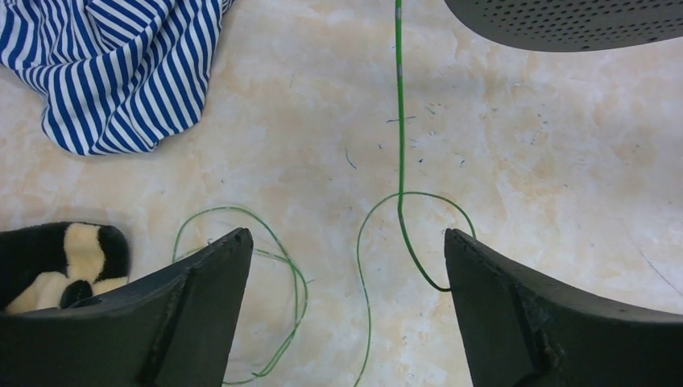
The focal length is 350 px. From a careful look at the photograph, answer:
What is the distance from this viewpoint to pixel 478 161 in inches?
11.29

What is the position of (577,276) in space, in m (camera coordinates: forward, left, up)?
(0.271, -0.182, -0.065)

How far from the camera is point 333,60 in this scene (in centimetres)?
30.4

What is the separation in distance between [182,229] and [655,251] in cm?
38.1

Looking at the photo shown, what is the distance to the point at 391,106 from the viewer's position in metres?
0.30

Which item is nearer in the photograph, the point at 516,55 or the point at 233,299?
the point at 233,299

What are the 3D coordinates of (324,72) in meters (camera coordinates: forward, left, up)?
(0.302, 0.019, 0.105)

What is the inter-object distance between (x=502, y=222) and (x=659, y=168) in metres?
0.14

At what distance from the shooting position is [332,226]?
0.28m

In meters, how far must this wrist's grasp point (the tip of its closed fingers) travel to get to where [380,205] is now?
0.14

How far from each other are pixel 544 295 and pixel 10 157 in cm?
41.2

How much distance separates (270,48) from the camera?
1.010 feet

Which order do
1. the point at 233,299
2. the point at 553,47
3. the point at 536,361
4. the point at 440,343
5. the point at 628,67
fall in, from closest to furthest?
the point at 536,361 < the point at 233,299 < the point at 553,47 < the point at 440,343 < the point at 628,67

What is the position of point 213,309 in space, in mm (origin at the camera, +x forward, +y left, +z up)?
(107, 41, -36)

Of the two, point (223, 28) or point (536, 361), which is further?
point (223, 28)

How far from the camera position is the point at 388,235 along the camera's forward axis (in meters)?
0.28

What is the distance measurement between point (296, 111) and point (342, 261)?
132 millimetres

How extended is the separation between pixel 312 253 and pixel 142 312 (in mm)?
213

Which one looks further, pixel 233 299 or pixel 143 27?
pixel 143 27

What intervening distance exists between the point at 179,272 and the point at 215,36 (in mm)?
246

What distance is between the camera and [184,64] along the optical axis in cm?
27.1

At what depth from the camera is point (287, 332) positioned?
0.898 ft

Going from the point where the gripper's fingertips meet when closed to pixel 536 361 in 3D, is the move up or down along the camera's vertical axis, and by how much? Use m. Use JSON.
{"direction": "down", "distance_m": 0.017}

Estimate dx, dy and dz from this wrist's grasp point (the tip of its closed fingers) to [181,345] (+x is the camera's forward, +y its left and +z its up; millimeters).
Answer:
(-62, 42, -19)

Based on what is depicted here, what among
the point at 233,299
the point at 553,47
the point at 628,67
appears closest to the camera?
the point at 233,299

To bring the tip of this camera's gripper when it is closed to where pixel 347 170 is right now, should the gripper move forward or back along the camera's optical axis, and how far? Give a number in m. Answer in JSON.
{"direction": "forward", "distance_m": 0.141}

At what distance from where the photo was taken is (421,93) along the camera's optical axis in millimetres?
297
